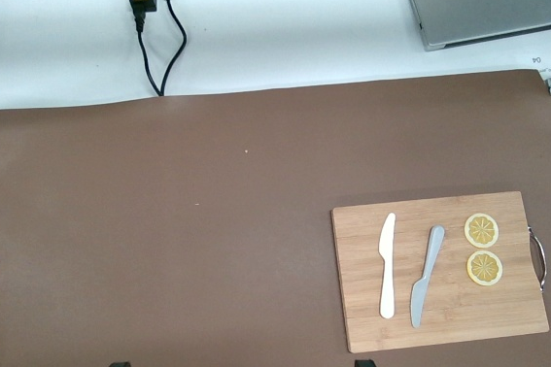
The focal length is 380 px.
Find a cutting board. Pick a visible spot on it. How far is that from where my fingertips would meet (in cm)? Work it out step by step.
Where the fingertips would meet: at (242, 366), depth ≈ 16.4 cm
Cutting board: at (463, 311), depth ≈ 60.8 cm
Forward = object depth - fingertip depth = 60.8 - 16.4 = 44.4 cm
Right of the fingertips ≈ 32.9 cm
Down from the fingertips ≈ 7.3 cm
Straight-line distance = sqrt(forward^2 + right^2 + down^2) = sqrt(44.4^2 + 32.9^2 + 7.3^2) = 55.7 cm
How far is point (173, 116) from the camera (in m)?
0.669
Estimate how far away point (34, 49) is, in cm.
69.5
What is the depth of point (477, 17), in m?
0.707
